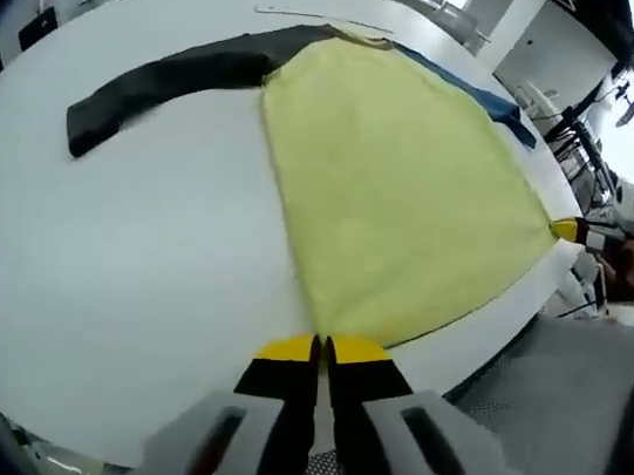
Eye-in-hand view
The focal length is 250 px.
[request] Depth-wise, pixel (190, 97) or pixel (529, 237): which comes first?
A) pixel (190, 97)
B) pixel (529, 237)
[reply] A) pixel (190, 97)
[request] Based on this photo, what's the distance between pixel (170, 66) and pixel (491, 272)?
A) 1509 mm
B) 740 mm
C) 178 mm
D) 363 mm
[reply] D) 363 mm
[request] Next: the yellow garment at (402, 189) or pixel (390, 63), which is closer to the camera?
A) pixel (390, 63)
B) the yellow garment at (402, 189)
[reply] B) the yellow garment at (402, 189)
[request] I'd like the distance from the camera to pixel (213, 74).
A) 187 mm
B) 55 mm
C) 83 mm
D) 125 mm
[reply] A) 187 mm
[request] What's the camera's distance to pixel (170, 66)?
A) 165 mm
B) 80 mm
[reply] A) 165 mm
[request] Distance from camera: which is greater, pixel (491, 272) or pixel (467, 189)?
A) pixel (467, 189)
B) pixel (491, 272)
[reply] A) pixel (467, 189)
[request] how far pixel (467, 189) from the yellow garment at (402, 189)
A) 515 mm
B) 87 mm
C) 285 mm
D) 158 mm
[reply] B) 87 mm
